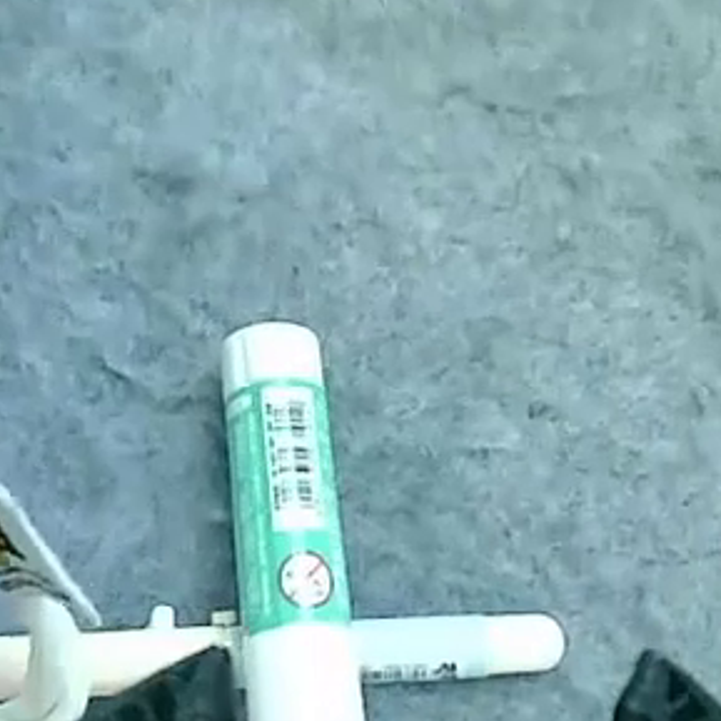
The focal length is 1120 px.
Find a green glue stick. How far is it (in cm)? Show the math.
Position in the image: (298, 642)
Edges: (236, 552), (340, 539)
Size in pixels = sqrt((340 - 236)**2 + (552 - 539)**2) = 105 px
Real size ~ 1.9 cm
Distance from the camera = focal length * real size / size in pixels = 1120 * 1.9 / 105 = 20.3 cm
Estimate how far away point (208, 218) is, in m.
0.229
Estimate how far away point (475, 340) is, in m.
0.224
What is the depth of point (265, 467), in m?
0.202
